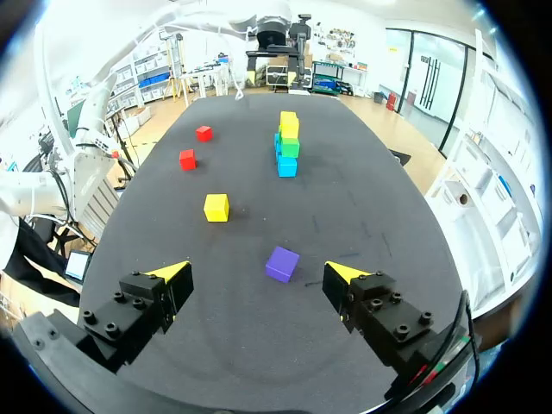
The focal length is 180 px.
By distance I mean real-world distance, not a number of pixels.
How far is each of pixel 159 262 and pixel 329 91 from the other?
4.151m

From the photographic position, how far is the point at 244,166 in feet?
1.173

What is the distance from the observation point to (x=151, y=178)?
1.134 feet

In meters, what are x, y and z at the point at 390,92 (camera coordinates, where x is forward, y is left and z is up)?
(3.110, -3.094, 2.686)

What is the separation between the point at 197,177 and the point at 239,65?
400.2cm

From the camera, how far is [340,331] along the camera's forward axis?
15.8 cm

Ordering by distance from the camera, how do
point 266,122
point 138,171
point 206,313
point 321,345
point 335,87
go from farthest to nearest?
point 335,87 > point 266,122 > point 138,171 > point 206,313 > point 321,345

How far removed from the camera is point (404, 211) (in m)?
0.273

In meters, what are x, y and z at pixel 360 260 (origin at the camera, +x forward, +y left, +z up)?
(0.219, -0.133, -0.083)

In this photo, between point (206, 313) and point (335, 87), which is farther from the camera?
point (335, 87)

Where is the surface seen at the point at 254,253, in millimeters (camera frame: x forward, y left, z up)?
(234, 14, -69)

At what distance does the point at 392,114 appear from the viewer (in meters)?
2.854

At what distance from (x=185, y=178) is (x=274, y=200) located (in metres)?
0.183

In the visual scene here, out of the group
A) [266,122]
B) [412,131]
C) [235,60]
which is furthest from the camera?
[235,60]

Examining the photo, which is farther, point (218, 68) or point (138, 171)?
point (218, 68)

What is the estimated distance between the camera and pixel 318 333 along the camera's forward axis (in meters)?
0.160

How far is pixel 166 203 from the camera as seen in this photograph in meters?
0.294

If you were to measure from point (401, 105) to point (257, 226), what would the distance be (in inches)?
184.15

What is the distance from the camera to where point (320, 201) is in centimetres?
29.4

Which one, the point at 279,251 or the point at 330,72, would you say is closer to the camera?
the point at 279,251

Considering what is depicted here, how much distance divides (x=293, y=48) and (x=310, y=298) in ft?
1.663

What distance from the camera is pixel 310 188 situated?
314 mm

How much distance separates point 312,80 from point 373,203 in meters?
3.819
